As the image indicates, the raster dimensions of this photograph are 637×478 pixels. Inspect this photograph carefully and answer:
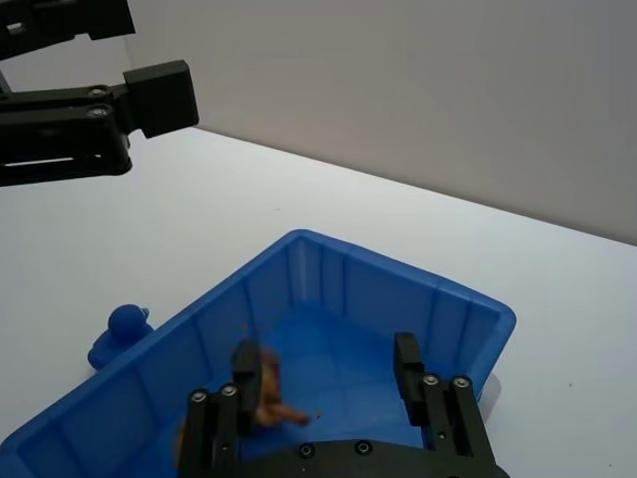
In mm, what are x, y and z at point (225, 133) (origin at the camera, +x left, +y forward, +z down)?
(156, 716, -177)

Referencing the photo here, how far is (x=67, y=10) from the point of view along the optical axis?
0.540ft

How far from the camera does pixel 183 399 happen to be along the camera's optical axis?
0.941ft

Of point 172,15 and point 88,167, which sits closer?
point 88,167

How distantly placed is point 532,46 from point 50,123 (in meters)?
0.435

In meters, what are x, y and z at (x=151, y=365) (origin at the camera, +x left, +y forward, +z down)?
(0.102, 0.258, 0.077)

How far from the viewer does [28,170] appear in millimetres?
118

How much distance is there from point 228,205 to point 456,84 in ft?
0.980

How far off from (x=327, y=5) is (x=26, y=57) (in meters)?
0.500

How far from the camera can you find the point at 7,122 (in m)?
0.111

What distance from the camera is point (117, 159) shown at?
4.73 inches

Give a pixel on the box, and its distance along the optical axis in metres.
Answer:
(328, 266), 0.343 metres

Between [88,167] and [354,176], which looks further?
[354,176]

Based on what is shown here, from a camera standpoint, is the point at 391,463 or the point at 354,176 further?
the point at 354,176

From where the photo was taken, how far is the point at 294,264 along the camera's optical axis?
0.352 m

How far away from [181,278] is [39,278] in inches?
5.94

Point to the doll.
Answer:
(264, 390)

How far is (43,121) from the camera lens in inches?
4.41

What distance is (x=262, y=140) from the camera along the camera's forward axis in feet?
2.223
